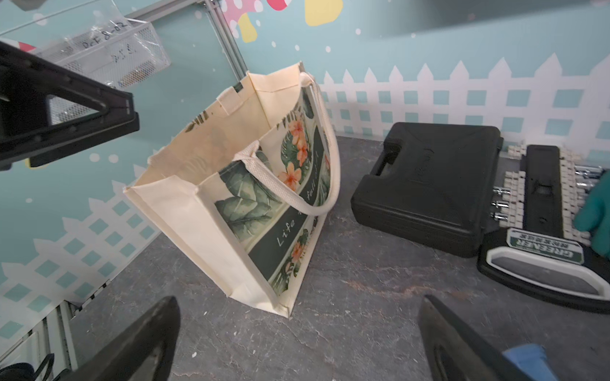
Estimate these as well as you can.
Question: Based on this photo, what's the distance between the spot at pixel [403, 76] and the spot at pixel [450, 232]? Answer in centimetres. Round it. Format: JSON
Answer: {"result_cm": 33}

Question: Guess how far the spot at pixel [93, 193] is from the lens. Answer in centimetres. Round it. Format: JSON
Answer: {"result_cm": 59}

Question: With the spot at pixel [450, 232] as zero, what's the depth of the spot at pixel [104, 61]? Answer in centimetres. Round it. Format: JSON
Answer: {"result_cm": 10}

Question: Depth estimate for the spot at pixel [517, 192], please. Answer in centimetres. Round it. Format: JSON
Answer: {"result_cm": 40}

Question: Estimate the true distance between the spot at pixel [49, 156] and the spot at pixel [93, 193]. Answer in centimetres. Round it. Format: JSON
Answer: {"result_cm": 58}

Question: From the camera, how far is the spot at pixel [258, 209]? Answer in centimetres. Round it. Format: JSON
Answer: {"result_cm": 31}

